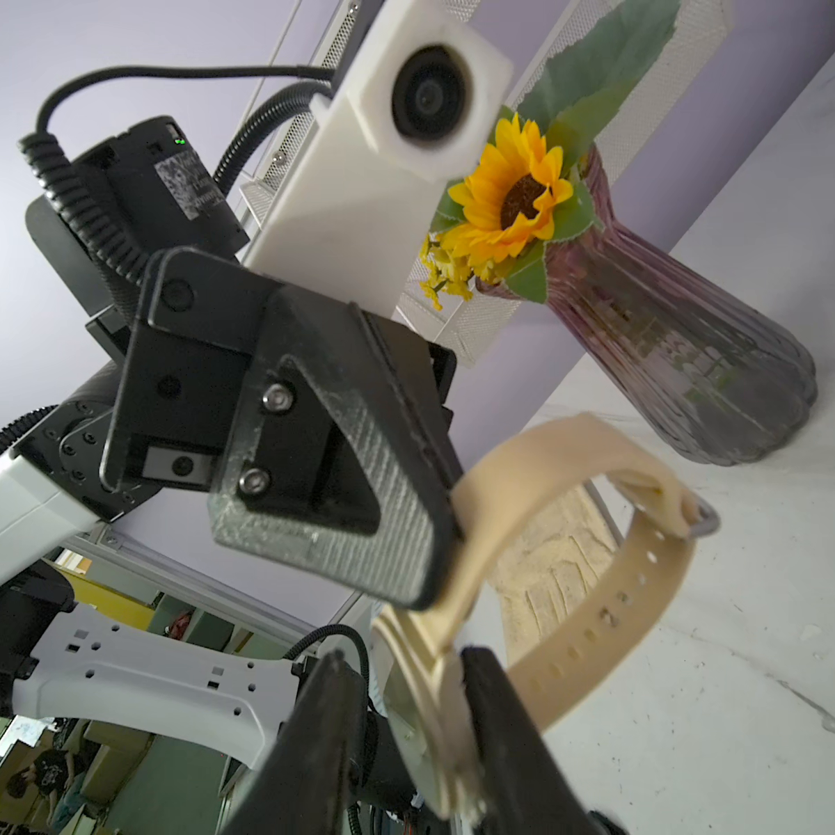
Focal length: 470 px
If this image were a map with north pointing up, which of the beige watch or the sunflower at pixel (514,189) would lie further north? the sunflower
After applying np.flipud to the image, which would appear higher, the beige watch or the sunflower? the beige watch
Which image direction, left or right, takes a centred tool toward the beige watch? right
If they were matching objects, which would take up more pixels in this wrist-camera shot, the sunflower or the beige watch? the beige watch
